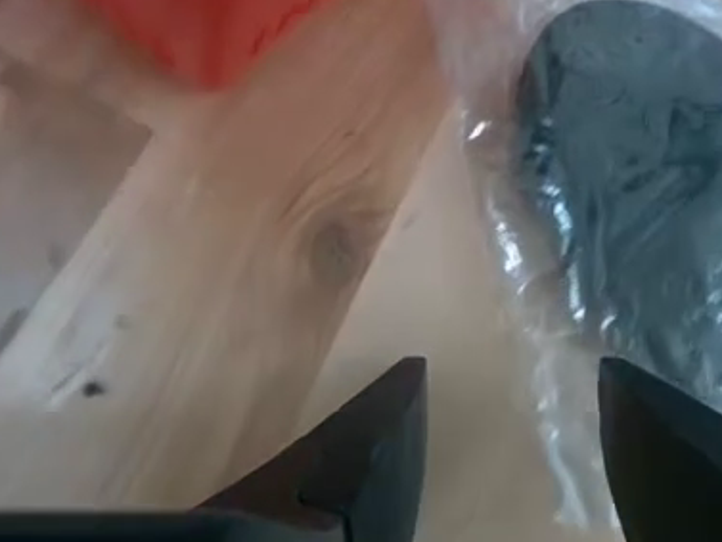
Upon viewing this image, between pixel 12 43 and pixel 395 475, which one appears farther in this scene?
pixel 12 43

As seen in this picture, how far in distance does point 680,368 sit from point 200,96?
10.7 cm

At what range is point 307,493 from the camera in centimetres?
6.2

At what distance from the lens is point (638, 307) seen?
12.0 centimetres

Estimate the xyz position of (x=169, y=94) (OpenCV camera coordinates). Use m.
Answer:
(-0.033, -0.031, 0.117)

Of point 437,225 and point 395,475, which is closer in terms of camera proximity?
point 395,475

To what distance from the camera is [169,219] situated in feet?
0.364

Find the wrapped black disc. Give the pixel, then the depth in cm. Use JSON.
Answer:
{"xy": [680, 209], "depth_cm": 12.6}

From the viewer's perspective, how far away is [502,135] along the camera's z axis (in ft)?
0.422

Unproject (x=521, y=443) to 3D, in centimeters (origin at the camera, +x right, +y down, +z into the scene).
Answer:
(3.0, 3.2, 11.2)

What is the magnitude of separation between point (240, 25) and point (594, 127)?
0.241 feet

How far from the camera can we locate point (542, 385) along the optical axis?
11.6cm

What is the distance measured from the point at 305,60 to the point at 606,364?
3.16 inches

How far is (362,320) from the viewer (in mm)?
113

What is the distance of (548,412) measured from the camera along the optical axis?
11.5 cm

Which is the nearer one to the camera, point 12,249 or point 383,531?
point 383,531

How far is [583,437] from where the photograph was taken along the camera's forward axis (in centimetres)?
11.5
